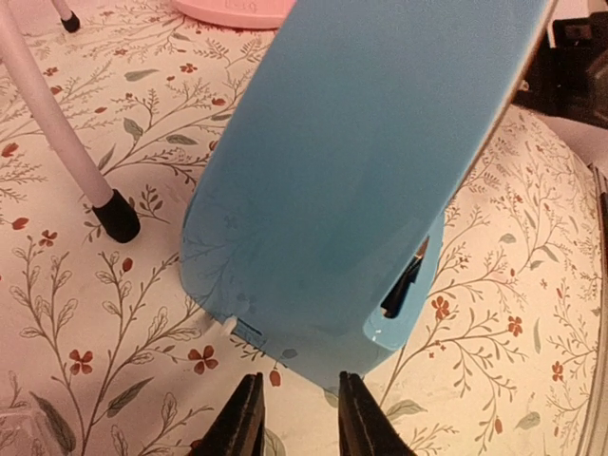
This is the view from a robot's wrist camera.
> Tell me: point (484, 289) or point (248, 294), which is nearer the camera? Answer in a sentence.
Point (248, 294) sits closer.
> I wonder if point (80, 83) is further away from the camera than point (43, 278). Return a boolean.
True
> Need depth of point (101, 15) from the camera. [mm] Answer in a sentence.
Point (101, 15) sits about 297 millimeters away.
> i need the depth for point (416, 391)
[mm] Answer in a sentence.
I'd estimate 157 millimeters.
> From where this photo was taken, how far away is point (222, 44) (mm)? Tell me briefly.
Close to 302 millimeters.
